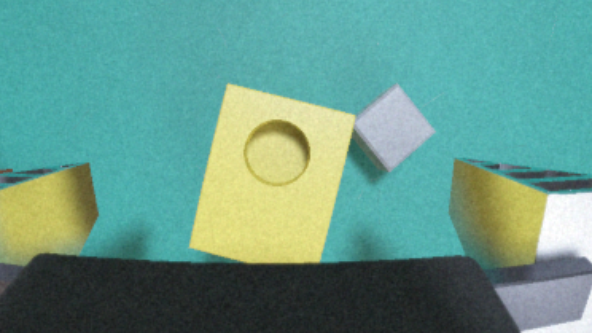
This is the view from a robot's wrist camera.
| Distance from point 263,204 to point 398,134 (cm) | 8.2 |
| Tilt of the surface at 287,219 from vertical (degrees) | 90 |
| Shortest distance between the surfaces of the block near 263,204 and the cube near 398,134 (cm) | 0.5 |
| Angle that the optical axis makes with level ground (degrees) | 87 |
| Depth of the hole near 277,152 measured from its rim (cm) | 1.5 |
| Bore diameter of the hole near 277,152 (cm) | 2.4 |
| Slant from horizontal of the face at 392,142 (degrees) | 0 |
